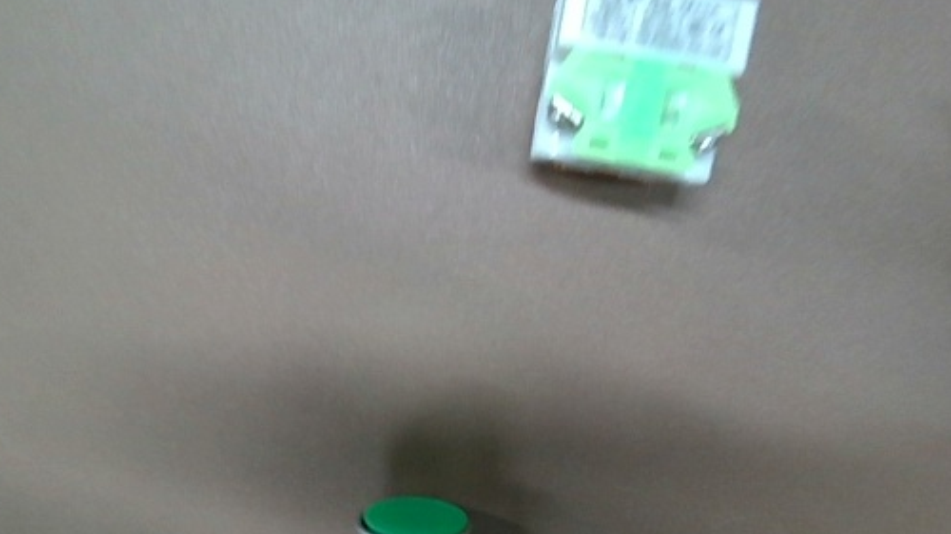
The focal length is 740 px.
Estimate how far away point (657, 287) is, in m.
0.174
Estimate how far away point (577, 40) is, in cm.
13.9
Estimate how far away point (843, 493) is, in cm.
18.1
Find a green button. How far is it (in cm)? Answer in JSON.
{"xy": [409, 519], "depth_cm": 16.8}
